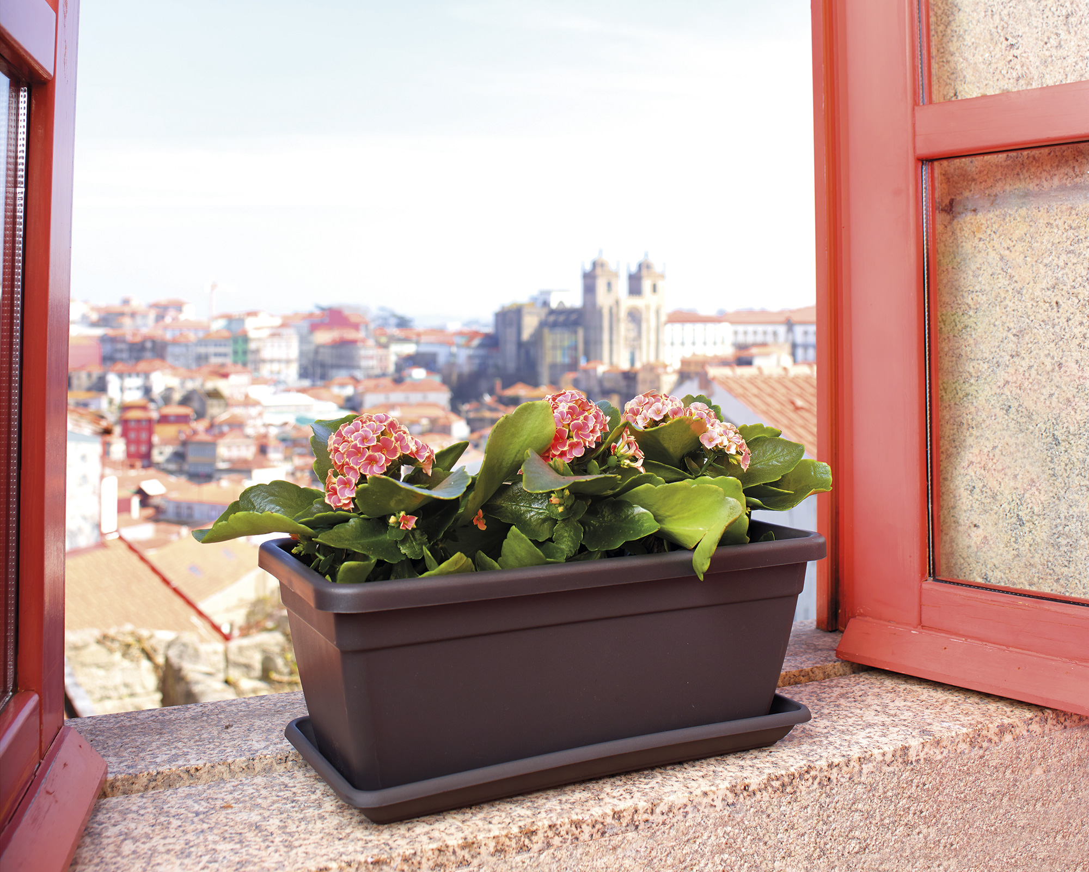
Distance of the brown plastic planter box @ <538, 670> from the lens? Round it. -> Roughly 0.70 metres
What distance is the planter rim from the camera at? Round it. -> Roughly 0.68 metres
Quick question, how long is the plant box drip tray? Round it. -> Roughly 0.34 metres
How long is the planter rim physically? Round it. -> Roughly 0.38 metres
